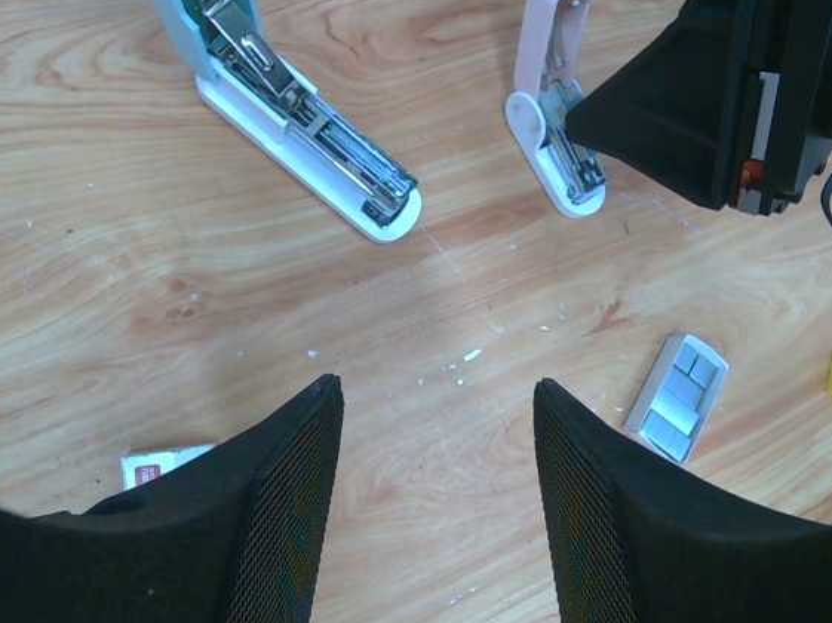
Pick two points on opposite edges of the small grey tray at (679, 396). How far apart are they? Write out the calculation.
Real size ≈ 3.4 cm
Edge pixels: (647, 380), (709, 412)
Size in the image = √((709 − 647)² + (412 − 380)²) = 70 px
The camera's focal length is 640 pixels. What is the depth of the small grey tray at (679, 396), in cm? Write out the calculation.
Depth = focal length × real size ÷ size in the image = 640 × 3.4 ÷ 70 = 31.1 cm
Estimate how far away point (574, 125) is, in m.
0.267
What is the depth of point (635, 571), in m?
0.069
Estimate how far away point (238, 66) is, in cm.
23.4
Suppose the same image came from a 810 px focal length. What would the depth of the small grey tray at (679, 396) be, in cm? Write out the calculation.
Depth = focal length × real size ÷ size in the image = 810 × 3.4 ÷ 70 = 39.3 cm
